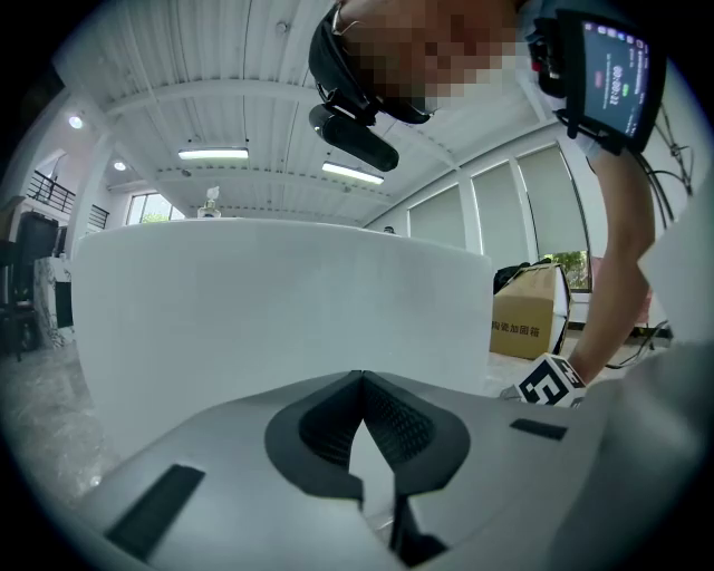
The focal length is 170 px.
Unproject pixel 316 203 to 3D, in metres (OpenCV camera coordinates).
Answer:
(-1.236, -2.389, 4.395)

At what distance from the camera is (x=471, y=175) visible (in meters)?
2.442

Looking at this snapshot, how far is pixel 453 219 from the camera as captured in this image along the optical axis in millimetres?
2994

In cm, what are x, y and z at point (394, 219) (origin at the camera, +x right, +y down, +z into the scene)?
(94.4, -190.4, 441.7)

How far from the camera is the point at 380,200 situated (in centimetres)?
399.6

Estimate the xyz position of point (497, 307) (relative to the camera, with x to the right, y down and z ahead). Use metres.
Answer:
(1.037, 0.146, 1.073)

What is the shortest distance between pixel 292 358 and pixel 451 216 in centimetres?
376.8

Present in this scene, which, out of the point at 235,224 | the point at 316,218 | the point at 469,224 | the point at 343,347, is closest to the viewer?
the point at 235,224

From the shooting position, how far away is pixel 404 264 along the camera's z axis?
0.215 meters

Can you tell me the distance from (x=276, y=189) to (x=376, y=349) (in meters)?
4.599

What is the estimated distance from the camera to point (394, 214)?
4421 mm

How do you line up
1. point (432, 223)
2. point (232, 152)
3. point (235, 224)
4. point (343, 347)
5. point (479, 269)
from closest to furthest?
point (235, 224) < point (343, 347) < point (479, 269) < point (232, 152) < point (432, 223)

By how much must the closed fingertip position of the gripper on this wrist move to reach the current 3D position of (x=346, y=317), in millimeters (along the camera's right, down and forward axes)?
(-24, -19, 85)

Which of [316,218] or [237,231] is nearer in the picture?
[237,231]

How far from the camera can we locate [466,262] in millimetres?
261

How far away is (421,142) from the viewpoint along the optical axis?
205.8cm

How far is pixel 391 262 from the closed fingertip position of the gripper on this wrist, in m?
0.134

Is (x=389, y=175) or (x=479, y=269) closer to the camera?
(x=479, y=269)

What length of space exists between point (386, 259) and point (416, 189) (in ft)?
13.114

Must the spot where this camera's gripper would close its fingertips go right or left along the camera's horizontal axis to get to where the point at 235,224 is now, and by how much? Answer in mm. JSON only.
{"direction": "left", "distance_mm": 137}

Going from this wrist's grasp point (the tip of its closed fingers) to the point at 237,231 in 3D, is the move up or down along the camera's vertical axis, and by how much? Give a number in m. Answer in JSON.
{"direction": "up", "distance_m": 0.112}

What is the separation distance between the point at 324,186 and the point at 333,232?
391.5 cm

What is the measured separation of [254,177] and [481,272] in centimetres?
406.1

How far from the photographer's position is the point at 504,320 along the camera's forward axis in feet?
3.340

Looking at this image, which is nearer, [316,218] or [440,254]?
[440,254]

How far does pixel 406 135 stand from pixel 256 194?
147.43 inches

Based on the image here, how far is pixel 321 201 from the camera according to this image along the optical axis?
4.265 meters
